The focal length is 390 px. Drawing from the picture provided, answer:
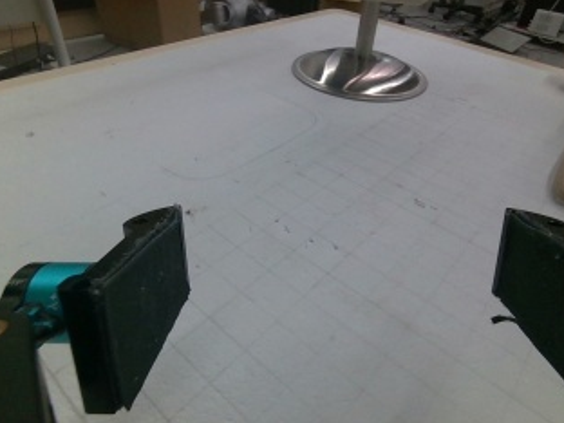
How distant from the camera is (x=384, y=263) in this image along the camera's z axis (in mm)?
211

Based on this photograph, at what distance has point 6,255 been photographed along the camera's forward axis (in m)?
0.20

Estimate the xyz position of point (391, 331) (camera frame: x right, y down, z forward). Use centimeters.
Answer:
(5.1, 5.5, 17.8)

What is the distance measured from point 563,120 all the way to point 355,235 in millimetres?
290

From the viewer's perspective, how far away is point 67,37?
2222 mm

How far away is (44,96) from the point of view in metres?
0.35

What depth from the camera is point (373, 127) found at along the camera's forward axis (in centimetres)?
33.3

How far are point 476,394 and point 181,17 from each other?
2318mm

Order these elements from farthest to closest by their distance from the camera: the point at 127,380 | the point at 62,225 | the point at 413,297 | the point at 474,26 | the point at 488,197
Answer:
the point at 474,26, the point at 488,197, the point at 62,225, the point at 413,297, the point at 127,380

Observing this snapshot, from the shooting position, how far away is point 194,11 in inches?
84.32

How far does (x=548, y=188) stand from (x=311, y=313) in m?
0.21

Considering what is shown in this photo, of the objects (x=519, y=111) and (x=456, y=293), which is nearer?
(x=456, y=293)

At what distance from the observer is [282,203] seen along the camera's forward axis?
0.25m

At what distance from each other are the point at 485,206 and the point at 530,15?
10.989 ft

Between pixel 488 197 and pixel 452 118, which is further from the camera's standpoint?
pixel 452 118

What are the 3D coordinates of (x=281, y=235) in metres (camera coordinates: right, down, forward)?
(0.000, 0.014, 0.225)

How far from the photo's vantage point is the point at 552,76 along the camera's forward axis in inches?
18.14

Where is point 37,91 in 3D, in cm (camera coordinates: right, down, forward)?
(-21.6, -10.6, 35.5)

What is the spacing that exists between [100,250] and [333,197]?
0.457 feet

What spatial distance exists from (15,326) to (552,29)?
346.7 centimetres

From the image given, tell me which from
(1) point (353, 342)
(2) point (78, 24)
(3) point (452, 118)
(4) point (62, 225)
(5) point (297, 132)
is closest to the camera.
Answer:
(1) point (353, 342)

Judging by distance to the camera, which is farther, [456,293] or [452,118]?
[452,118]

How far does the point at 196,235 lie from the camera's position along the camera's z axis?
0.22 metres
